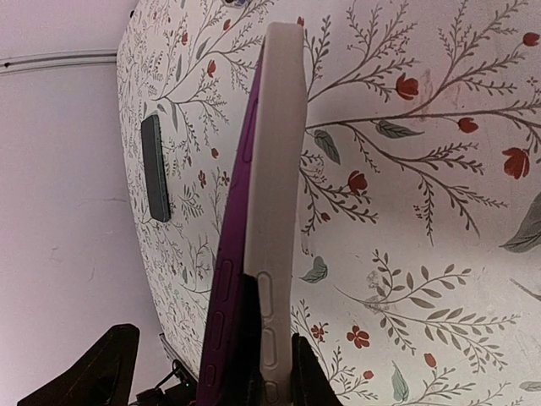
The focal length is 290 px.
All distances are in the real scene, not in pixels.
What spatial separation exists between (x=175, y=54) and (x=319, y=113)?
21.9 cm

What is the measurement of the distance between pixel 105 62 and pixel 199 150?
545 mm

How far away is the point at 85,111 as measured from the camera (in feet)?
1.842

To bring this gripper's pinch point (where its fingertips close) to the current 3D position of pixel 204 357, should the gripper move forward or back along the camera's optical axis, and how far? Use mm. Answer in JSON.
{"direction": "back", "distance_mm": 22}

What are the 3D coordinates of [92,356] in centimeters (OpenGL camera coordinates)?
(-7.0, -6.1, -8.7)

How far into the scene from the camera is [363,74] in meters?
0.123

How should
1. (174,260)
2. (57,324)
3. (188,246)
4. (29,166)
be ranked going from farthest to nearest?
(57,324)
(29,166)
(174,260)
(188,246)

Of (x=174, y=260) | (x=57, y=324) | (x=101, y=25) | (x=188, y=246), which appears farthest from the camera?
(x=57, y=324)

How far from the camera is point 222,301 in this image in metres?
0.072

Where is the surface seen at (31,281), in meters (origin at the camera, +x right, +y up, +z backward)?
(-0.547, -0.181, -0.481)

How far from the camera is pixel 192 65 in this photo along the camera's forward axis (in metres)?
0.254

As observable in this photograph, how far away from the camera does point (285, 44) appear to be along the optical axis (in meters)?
0.079

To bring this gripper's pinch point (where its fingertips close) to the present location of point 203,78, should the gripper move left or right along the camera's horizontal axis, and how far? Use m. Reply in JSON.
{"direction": "left", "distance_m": 0.063}

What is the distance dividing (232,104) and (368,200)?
0.130 meters

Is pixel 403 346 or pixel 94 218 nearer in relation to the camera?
pixel 403 346

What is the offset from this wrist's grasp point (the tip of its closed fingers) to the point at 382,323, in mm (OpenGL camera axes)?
(59, -15, -48)

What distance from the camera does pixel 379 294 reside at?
0.461 ft

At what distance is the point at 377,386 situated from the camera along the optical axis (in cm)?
14.9

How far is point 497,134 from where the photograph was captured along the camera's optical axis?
83 mm

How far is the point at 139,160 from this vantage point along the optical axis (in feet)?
1.524

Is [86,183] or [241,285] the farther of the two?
[86,183]

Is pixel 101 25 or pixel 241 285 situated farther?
pixel 101 25

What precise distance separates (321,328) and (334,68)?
161 mm

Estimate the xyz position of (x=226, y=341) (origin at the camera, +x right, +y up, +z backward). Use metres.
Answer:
(-0.012, -0.037, -0.069)

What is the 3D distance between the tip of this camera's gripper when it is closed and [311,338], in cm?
11.2

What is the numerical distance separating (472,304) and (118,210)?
2.271 ft

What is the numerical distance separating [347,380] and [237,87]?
22.5cm
